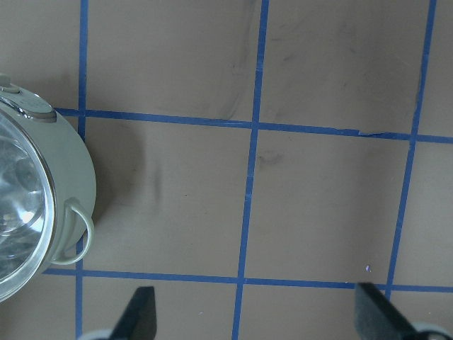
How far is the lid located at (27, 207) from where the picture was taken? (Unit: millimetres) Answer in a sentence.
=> The lid located at (27, 207) lies at roughly 433 millimetres from the camera.
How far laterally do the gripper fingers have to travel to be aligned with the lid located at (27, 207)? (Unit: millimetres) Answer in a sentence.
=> Measured sideways from the fingers, the position of the lid located at (27, 207) is 280 millimetres left.
